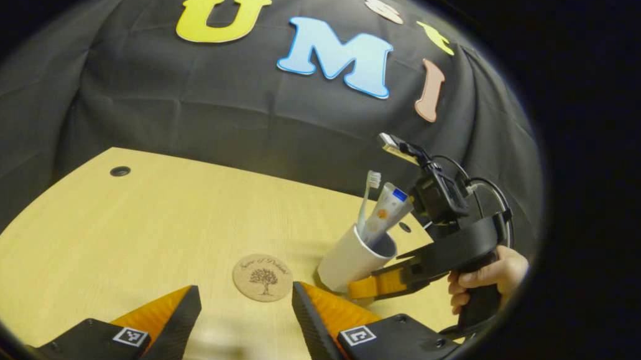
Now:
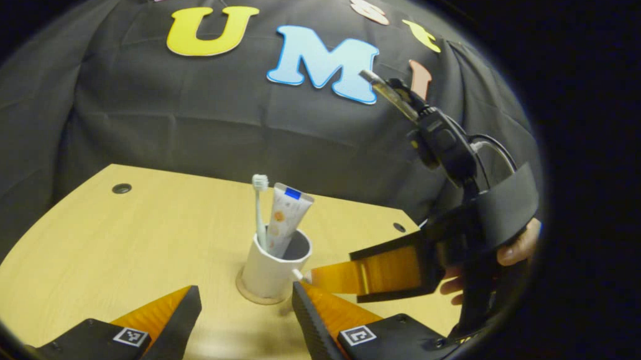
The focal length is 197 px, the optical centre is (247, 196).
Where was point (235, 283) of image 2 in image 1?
[232, 274]
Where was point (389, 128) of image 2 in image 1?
[401, 124]
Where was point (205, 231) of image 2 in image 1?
[204, 218]
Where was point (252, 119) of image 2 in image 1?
[260, 106]
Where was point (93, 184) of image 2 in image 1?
[92, 166]
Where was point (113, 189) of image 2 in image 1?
[111, 172]
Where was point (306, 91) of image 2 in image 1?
[317, 81]
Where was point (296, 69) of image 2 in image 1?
[308, 59]
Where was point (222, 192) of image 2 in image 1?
[225, 178]
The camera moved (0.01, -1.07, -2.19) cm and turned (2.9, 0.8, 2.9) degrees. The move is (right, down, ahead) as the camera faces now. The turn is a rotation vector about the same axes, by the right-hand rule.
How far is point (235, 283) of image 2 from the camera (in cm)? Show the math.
In image 1: (232, 274)
Lens distortion: too large to triangulate
Estimated depth ~ 30.2 cm
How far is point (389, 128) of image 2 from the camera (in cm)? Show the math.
In image 1: (401, 124)
Lens distortion: too large to triangulate
Estimated depth ~ 61.3 cm
